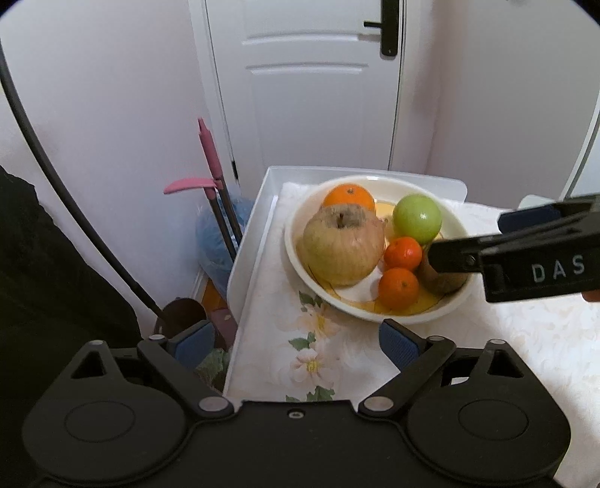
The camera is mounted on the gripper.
> Any idea how far the spot at pixel (x=374, y=110) is from the spot at pixel (x=302, y=125) (cm)?
31.9
> How far does the spot at pixel (x=114, y=174) lie from the point of view of this shot (cm)?
59.3
> So how far away from us is the spot at pixel (x=434, y=151) in this picture (cm)?
108.4
> Check which of the spot at pixel (x=302, y=125) and the spot at pixel (x=87, y=109) is farther from the camera.
spot at pixel (x=302, y=125)
> How far into the scene is the spot at pixel (x=374, y=110), counting from the camera (cm)?
102.7
> What is the direct line distance between the spot at pixel (x=434, y=151) and the spot at pixel (x=114, y=174) (cm)?
122.8
> Find which of the spot at pixel (x=407, y=396) and the spot at pixel (x=371, y=203) lies farther from the camera.
spot at pixel (x=371, y=203)
